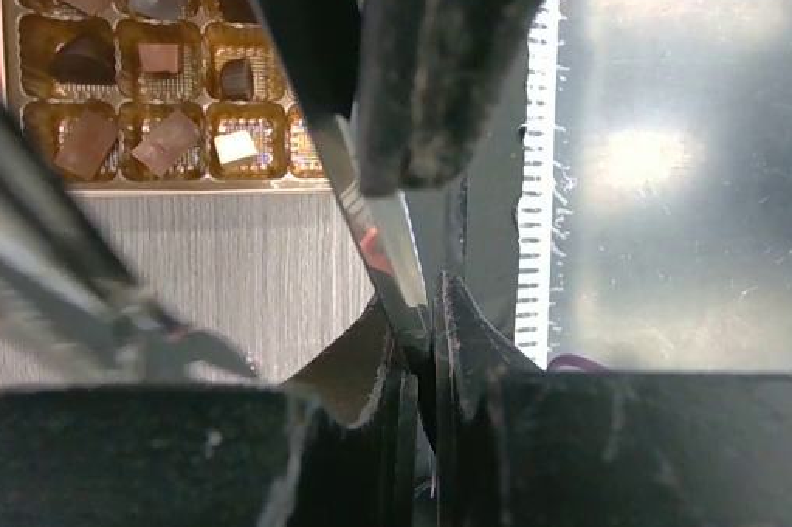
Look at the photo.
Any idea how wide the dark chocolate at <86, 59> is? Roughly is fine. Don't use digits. three centimetres
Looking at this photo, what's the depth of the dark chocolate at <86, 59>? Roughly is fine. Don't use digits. thirty-three centimetres
